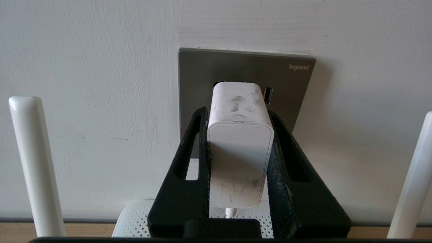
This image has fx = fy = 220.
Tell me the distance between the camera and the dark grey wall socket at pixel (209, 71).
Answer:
Close to 14.3 cm.
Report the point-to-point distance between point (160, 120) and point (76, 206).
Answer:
It's about 14.8 cm.
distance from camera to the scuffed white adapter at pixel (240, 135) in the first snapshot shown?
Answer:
About 9.7 cm from the camera.
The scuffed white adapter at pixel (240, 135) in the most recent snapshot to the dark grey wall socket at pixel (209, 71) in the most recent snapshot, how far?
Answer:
~6.2 cm
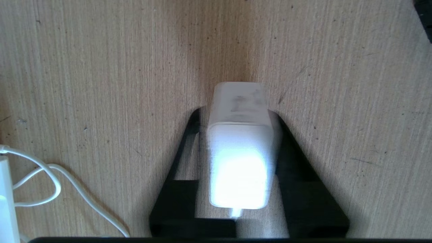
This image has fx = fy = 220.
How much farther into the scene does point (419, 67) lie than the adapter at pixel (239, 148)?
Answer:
Close to 4.3 cm.
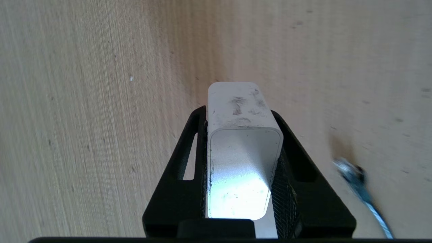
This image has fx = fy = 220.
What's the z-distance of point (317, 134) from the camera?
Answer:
It's roughly 18.1 cm from the lens.
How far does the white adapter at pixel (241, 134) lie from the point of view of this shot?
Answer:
About 9.0 cm.
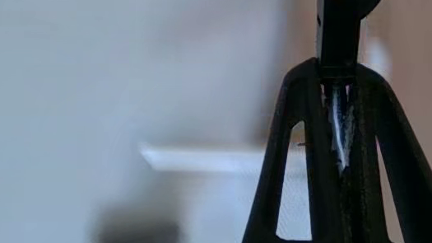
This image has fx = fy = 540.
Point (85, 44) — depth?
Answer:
It's about 42.4 cm away.
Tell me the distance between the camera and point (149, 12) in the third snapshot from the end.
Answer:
Looks like 13.7 cm.
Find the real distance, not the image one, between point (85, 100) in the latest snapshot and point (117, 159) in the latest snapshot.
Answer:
Best guess: 5.8 cm.
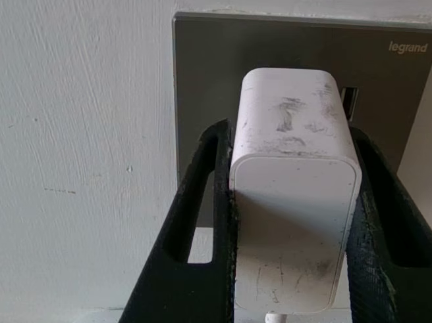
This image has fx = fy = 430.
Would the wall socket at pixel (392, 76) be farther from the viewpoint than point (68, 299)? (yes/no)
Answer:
No.
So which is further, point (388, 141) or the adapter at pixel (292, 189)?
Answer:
Point (388, 141) is deeper.
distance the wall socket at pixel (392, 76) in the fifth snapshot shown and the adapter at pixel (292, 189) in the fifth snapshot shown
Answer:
Around 7.2 cm.
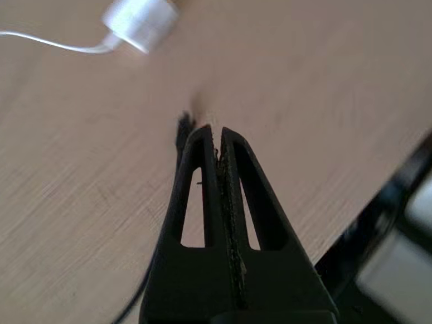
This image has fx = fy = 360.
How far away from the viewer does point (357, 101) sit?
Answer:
Estimated at 34.3 cm.
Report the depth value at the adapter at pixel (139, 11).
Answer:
The adapter at pixel (139, 11) sits about 31.7 cm away.
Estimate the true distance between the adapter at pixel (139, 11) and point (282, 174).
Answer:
I get 19.2 cm.
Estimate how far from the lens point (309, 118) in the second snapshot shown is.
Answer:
I'd estimate 14.8 cm.
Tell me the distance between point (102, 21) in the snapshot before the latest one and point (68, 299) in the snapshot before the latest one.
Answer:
That's roughly 14.7 cm.
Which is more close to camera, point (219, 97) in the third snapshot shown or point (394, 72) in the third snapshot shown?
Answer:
I'd say point (219, 97) in the third snapshot shown.
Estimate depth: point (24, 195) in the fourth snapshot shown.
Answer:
41.4 cm from the camera.
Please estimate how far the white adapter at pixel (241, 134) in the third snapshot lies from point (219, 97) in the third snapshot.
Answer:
2.9 cm or so.
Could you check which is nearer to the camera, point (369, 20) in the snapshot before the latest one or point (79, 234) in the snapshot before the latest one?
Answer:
Point (369, 20) in the snapshot before the latest one is closest.
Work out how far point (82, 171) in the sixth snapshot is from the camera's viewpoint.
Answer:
Maybe 34.0 cm.
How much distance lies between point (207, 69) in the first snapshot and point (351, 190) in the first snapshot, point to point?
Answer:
Best guess: 19.6 cm.
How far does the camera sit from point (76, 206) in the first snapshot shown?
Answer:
About 23.0 cm.
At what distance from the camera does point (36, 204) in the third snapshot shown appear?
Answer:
Looks like 17.7 cm.
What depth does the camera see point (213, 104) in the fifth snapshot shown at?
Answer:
Maybe 15.1 cm.
